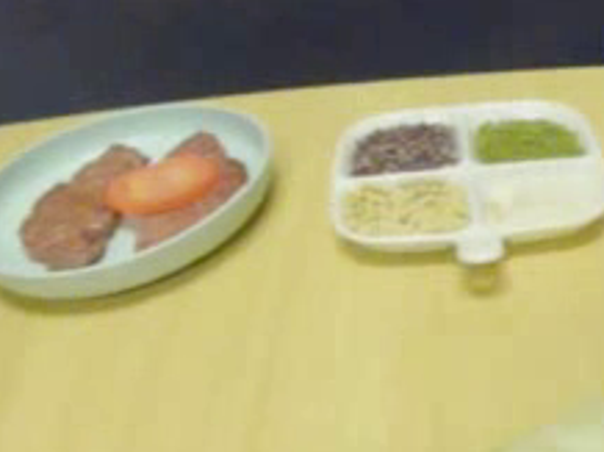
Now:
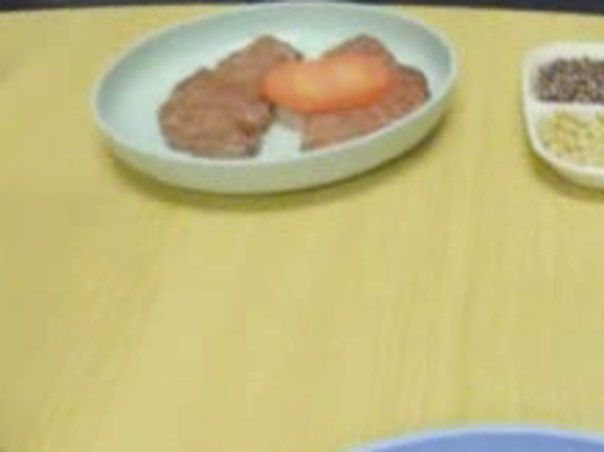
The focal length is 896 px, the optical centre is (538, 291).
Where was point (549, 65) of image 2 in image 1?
[365, 138]
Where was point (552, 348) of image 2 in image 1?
[330, 408]
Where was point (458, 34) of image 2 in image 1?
[281, 121]
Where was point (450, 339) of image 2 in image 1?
[244, 409]
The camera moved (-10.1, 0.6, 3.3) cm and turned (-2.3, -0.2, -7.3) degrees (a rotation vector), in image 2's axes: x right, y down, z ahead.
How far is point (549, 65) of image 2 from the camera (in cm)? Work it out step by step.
Same point in image 1: (365, 138)
Lens distortion: too large to triangulate
Depth ≈ 54.2 cm
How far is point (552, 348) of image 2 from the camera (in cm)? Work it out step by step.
Same point in image 1: (330, 408)
Lens distortion: too large to triangulate
Depth ≈ 35.3 cm
